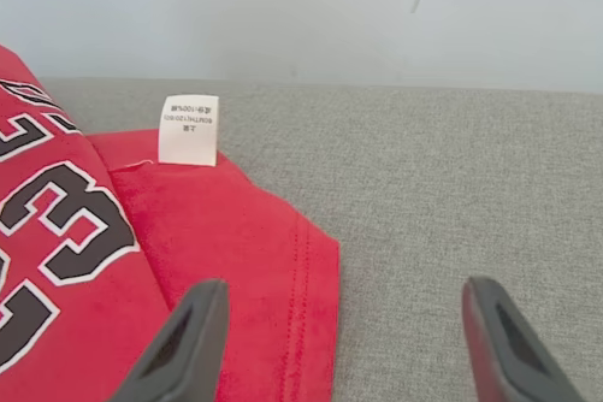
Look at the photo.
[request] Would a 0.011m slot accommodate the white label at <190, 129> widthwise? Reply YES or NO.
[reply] NO
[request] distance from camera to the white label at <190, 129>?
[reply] 25.1cm
